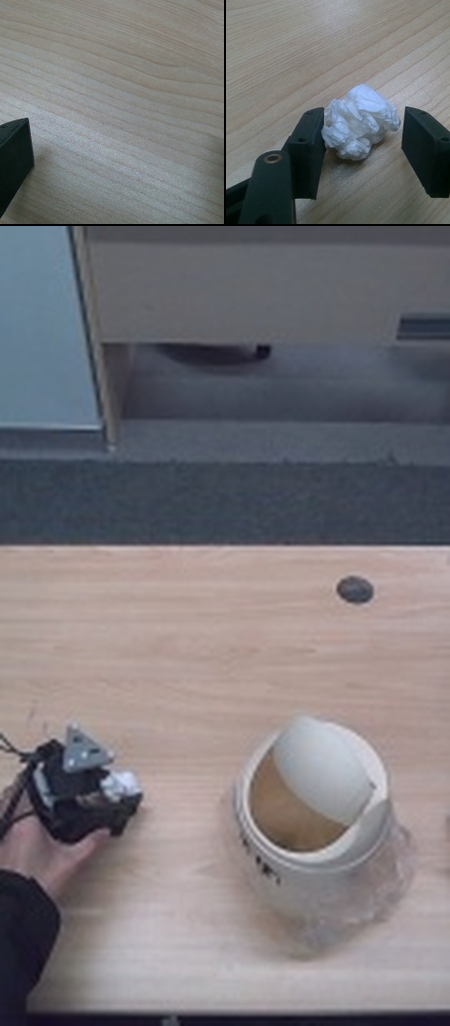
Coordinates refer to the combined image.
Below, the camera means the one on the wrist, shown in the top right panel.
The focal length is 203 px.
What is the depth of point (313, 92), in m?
0.129
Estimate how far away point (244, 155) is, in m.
0.112
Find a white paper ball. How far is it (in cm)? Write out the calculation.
Position in the image: (359, 121)
Endpoints: (329, 145), (384, 98)
Size in pixels = √((384 - 329)² + (145 - 98)²) = 72 px
Real size ≈ 3.1 cm
Depth = focal length × real size / size in pixels = 203 × 3.1 / 72 = 8.7 cm
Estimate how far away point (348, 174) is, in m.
0.109
